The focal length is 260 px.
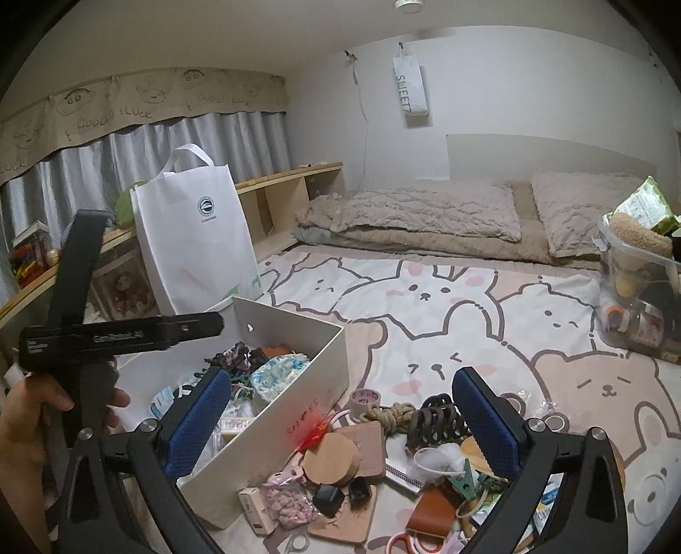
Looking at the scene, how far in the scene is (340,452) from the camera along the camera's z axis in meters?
0.253

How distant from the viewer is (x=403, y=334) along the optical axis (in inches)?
19.58

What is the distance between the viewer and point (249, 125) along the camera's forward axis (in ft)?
3.541

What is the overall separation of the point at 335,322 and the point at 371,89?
1150mm

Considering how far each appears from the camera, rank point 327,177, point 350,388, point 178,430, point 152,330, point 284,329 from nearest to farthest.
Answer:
point 178,430 < point 152,330 < point 350,388 < point 284,329 < point 327,177

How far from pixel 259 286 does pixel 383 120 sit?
99.2 centimetres

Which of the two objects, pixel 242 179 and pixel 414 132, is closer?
pixel 414 132

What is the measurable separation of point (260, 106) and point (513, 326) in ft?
4.787

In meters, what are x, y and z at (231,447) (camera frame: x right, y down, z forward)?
(-0.105, 0.145, 0.201)

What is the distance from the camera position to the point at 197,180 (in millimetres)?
453

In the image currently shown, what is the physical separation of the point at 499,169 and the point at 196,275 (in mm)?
1187

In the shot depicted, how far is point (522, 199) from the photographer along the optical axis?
798 millimetres

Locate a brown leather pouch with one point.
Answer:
(432, 514)

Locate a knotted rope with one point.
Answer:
(390, 416)

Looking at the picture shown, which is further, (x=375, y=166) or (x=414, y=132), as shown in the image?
(x=375, y=166)

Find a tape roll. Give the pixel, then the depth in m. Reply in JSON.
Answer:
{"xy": [365, 398], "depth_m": 0.344}

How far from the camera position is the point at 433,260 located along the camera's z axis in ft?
2.478

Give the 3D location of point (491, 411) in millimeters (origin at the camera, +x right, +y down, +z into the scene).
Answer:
(51, 41, 74)

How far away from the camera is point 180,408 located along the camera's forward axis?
0.073 meters

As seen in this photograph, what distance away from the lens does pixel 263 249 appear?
1.049 metres
